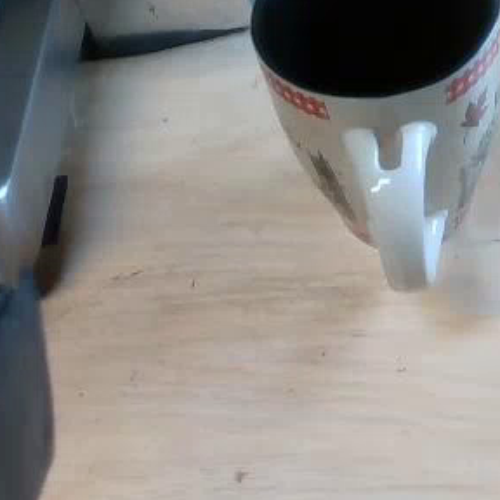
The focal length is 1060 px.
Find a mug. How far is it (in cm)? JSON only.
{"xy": [381, 73], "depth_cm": 40.3}
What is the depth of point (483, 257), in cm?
39.6
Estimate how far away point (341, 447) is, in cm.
35.4
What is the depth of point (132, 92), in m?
0.487
